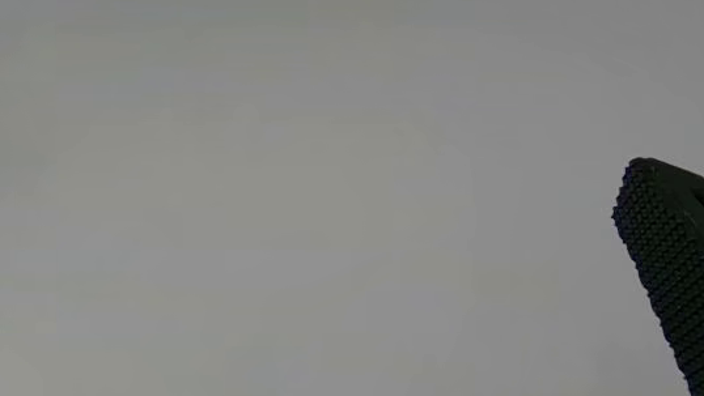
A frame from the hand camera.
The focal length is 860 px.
**Question:** Distance from camera to the surface at (287, 62) minus distance to the surface at (94, 366): what is it?
**Answer:** 15.0 centimeters

**Question:** Please tell me the depth of the surface at (695, 85) as seen from the camera.
**Answer:** 43.6 centimeters

**Question:** Is the surface at (356, 166) more distant from the camera than 80 centimeters? Yes or no?
**Answer:** no

**Question:** How much deeper does the surface at (228, 29) sit in the image than the surface at (47, 98)?
**Answer:** 5.8 centimeters

**Question:** The surface at (382, 213) — depth?
**Answer:** 34.7 centimeters

